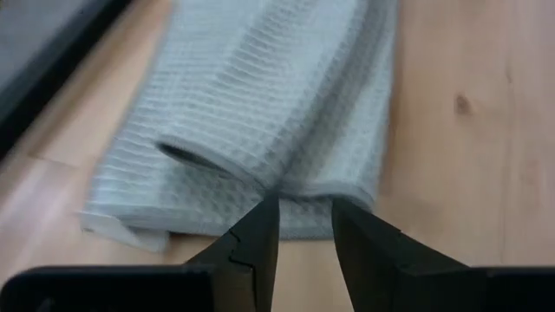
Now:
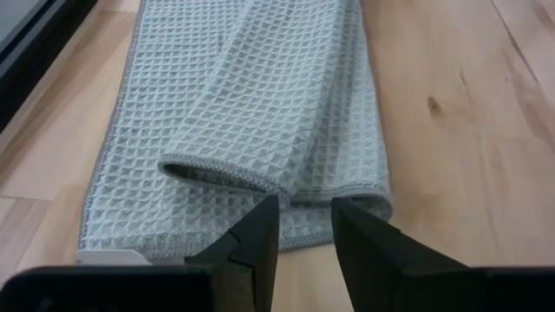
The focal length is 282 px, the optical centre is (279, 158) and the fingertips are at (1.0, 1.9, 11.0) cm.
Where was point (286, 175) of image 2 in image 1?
[261, 165]
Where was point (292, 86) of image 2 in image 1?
[294, 76]
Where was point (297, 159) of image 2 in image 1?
[278, 151]
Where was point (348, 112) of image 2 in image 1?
[353, 106]
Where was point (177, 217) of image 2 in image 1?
[168, 193]
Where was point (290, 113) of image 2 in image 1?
[284, 104]
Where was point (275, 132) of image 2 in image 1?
[263, 121]
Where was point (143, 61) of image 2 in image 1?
[171, 48]
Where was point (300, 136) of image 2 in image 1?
[287, 127]
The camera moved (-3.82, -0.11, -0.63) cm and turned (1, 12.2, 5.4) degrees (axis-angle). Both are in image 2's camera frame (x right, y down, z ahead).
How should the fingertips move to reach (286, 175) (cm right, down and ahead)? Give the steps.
Same point in image 1: (261, 165)
Lens distortion: small
Without the rotation = (261, 165) rotated by (-1, -12.2, -5.4) degrees = (200, 175)
Parallax in x = 200 - 286 = -86 px
Pixels from centre = 200 - 279 = -79 px
Depth = (focal length · move right - pixels from centre · move ahead) / parallax = (282 · (-3.82) - (-79) · (-0.63)) / (-86) = (-1077.24 - 49.77) / (-86) = -1127.01 / (-86) = 13.1 cm
Right of the camera = (x - centre x) · depth / focal length = (286 - 279) · 13.1 / 282 = 0.3 cm
Down from the camera = (y - centre y) · depth / focal length = (175 - 158) · 13.1 / 282 = 0.8 cm
Offset = (right, down, depth) - fingertips = (0.3, 0.8, 13.1) - (1.0, 1.9, 11.0) = (-0.7, -1.1, 2.1) cm
Would closing now pinch that exact spot? no
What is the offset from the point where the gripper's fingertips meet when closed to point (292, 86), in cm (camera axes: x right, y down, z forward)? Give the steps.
Same point in image 1: (294, 76)
Lens distortion: small
Without the rotation = (294, 76) rotated by (-1, -12.2, -5.4) degrees = (226, 82)
Parallax in x = 226 - 292 = -66 px
Pixels from centre = 226 - 279 = -53 px
Depth = (focal length · move right - pixels from centre · move ahead) / parallax = (282 · (-3.82) - (-53) · (-0.63)) / (-66) = (-1077.24 - 33.39) / (-66) = -1110.63 / (-66) = 16.8 cm
Right of the camera = (x - centre x) · depth / focal length = (292 - 279) · 16.8 / 282 = 0.8 cm
Down from the camera = (y - centre y) · depth / focal length = (86 - 158) · 16.8 / 282 = -4.3 cm
Offset = (right, down, depth) - fingertips = (0.8, -4.3, 16.8) - (1.0, 1.9, 11.0) = (-0.2, -6.2, 5.8) cm
Would closing now pinch that exact spot? no
